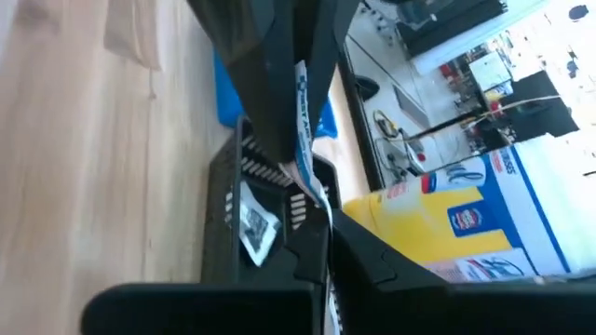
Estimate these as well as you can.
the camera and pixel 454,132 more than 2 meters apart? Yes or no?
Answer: Yes
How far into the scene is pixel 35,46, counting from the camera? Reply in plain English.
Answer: Pixel 35,46 sits about 0.171 meters away.
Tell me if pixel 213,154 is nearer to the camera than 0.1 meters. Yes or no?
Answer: No
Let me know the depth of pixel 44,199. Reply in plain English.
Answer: I'd estimate 0.148 meters.
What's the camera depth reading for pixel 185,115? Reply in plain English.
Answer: Its depth is about 0.236 meters.
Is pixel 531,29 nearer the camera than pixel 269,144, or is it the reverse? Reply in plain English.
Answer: Pixel 269,144 is closest.
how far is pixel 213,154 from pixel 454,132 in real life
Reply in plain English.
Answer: 4.065 meters or so.
